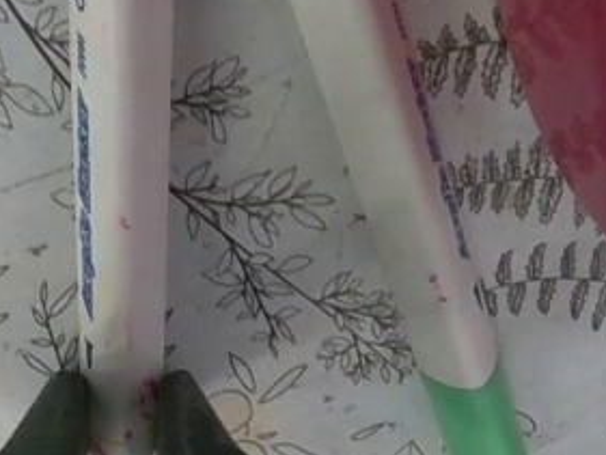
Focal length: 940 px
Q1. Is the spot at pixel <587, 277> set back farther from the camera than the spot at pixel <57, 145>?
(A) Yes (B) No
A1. A

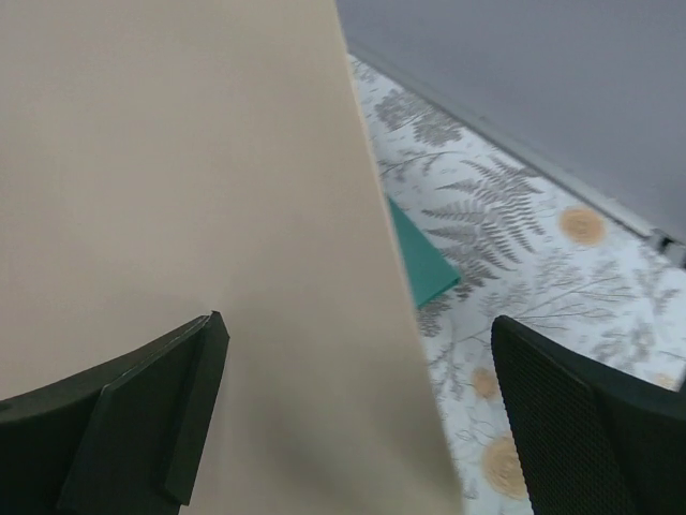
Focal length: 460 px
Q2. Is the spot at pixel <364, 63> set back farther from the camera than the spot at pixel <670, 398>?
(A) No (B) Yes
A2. B

